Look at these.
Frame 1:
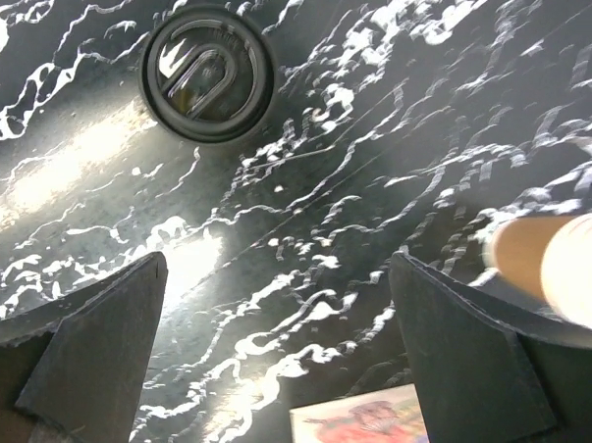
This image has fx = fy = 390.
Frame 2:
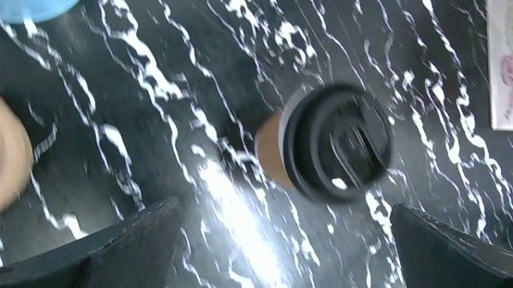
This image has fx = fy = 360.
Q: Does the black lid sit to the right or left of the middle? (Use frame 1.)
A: left
